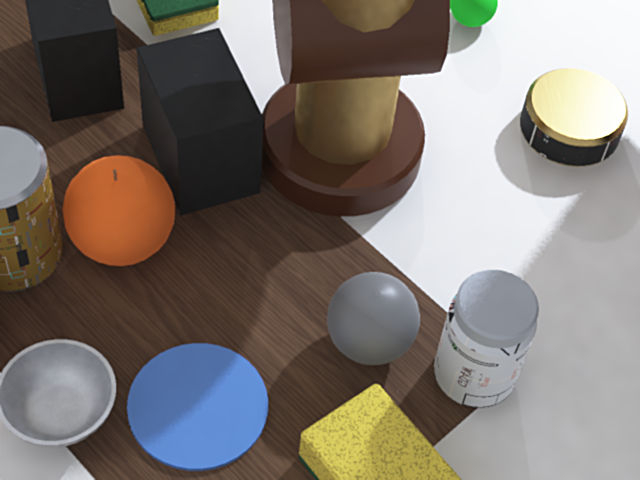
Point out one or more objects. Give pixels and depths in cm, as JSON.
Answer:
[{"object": "can", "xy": [573, 117], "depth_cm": 101.8}, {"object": "box", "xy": [200, 120], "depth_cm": 91.5}]

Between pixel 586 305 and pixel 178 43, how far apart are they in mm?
371

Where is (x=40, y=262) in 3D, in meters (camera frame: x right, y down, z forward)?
(-0.204, 0.016, 0.914)

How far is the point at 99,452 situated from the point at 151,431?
1.49 inches

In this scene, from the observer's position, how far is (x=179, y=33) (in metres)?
1.09

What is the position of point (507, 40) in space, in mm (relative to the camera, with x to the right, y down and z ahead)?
(167, -177, 1113)

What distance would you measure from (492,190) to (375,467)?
0.941ft

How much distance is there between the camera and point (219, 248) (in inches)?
37.96

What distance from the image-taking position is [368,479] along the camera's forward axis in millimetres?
821

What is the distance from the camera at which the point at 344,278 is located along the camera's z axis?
3.135ft

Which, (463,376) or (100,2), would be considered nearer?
(463,376)

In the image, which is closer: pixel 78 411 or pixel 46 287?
pixel 78 411

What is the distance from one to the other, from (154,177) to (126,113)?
14.0 cm

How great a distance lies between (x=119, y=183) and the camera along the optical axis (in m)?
0.90

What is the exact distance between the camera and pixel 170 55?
3.117 feet

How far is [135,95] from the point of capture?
1.05m

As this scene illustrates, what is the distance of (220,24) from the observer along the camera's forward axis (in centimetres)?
110.2

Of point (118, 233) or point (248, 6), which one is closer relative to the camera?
point (118, 233)
